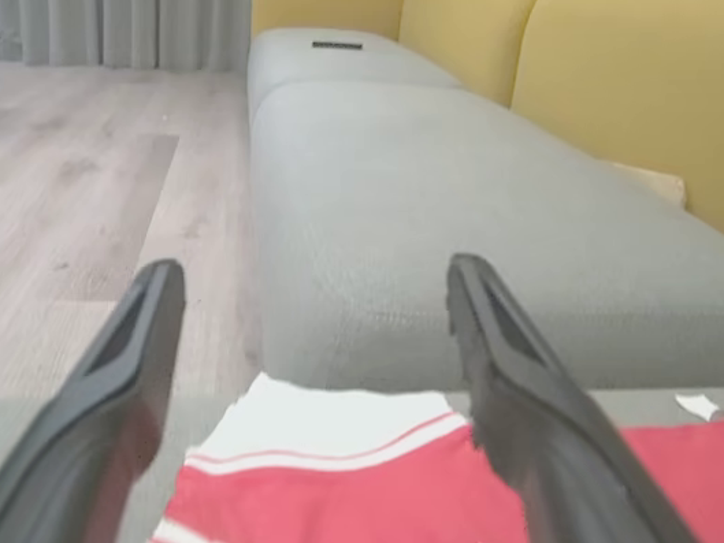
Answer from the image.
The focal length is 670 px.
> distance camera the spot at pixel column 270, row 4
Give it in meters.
2.72 m
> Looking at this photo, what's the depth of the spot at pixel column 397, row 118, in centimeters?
117 cm
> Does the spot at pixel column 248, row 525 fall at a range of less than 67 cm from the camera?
yes
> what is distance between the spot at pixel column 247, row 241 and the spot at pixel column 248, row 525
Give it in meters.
1.26 m
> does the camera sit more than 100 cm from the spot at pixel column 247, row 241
yes
